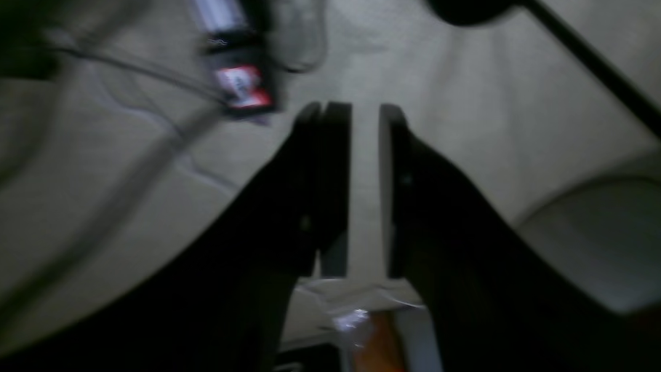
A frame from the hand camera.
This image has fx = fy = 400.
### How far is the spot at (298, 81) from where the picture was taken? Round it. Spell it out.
Seventy-three centimetres.

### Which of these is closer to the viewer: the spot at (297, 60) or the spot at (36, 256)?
The spot at (297, 60).

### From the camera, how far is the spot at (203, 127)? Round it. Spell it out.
Seventy-seven centimetres.

